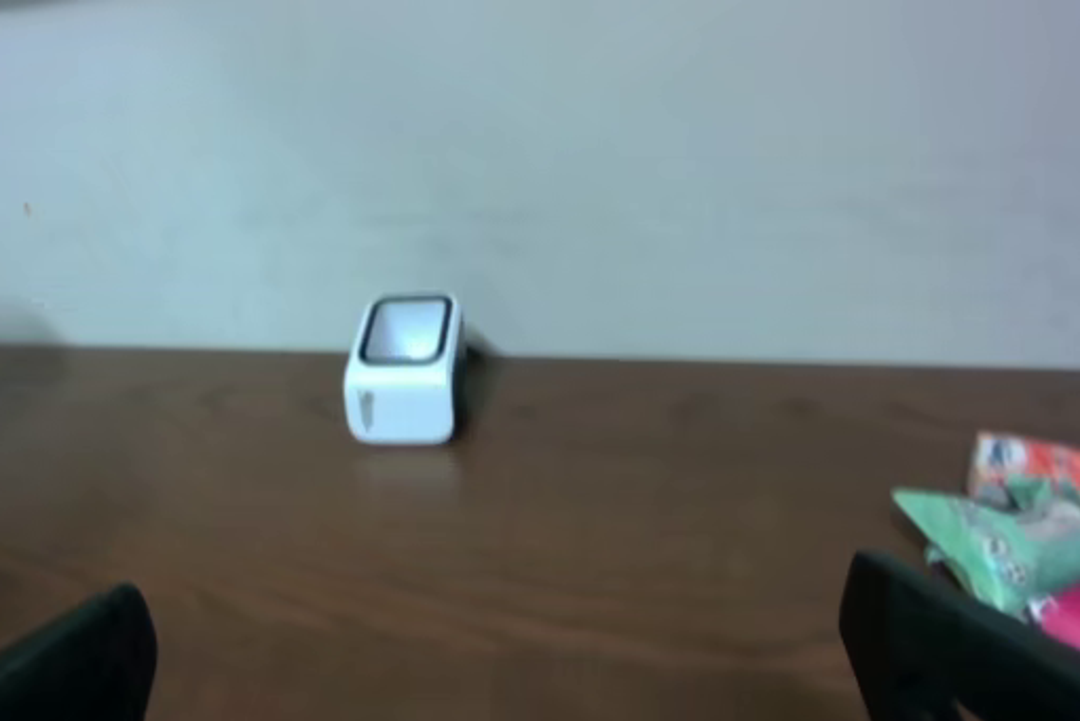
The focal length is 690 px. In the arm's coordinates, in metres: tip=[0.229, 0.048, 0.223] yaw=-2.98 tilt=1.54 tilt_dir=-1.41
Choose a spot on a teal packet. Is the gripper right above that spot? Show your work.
Teal packet: pixel (1017, 557)
Going straight down, the gripper lands: below the image
Error right in the image: about 0.259 m
Error up in the image: about 0.204 m
Image right, in the arm's axes = (cos(yaw), sin(yaw)) = (cos(-2.98), sin(-2.98)) = (-0.987, -0.161)
Image up, in the arm's axes = (-sin(yaw), cos(yaw)) = (0.161, -0.987)
Move = error right * image right + error up * image up = 0.259 * (-0.987, -0.161) + 0.204 * (0.161, -0.987) = (-0.223, -0.243) m
Goal = tip + move = (0.229, 0.048) + (-0.223, -0.243) = (0.006, -0.195) m
Distance to move = sqrt((-0.223)^2 + (-0.243)^2) = 0.330 m
Lined up (within 0.02 m)? 0.330 >= 0.02, so no
